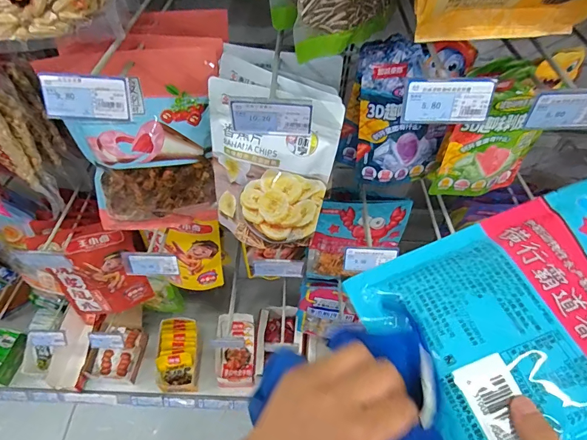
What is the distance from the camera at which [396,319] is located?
28.7 cm

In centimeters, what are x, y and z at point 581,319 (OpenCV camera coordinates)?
(19.5, 6.8, 26.2)

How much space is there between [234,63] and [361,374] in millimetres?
402

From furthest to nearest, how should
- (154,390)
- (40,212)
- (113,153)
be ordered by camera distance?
1. (154,390)
2. (40,212)
3. (113,153)

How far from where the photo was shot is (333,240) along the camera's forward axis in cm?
76.0

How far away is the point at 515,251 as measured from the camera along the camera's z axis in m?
0.29

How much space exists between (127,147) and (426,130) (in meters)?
0.41

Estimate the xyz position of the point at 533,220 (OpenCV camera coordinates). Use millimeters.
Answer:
(193, 0, 311)

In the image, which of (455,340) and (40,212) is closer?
(455,340)

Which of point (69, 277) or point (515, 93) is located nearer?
point (515, 93)

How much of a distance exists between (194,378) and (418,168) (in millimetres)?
956

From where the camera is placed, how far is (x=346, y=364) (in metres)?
0.24

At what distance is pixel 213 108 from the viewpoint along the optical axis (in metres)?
0.47

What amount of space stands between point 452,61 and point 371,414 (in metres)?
0.41

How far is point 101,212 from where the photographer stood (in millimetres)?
613

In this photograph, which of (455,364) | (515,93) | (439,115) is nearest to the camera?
(455,364)

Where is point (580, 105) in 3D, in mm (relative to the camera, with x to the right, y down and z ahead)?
(269, -107, 362)

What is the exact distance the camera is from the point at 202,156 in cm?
56.5

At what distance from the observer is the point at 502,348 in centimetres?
25.9

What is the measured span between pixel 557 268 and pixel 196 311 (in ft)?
4.22

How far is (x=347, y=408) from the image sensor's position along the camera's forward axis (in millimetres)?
216

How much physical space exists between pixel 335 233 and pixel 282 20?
0.42 m
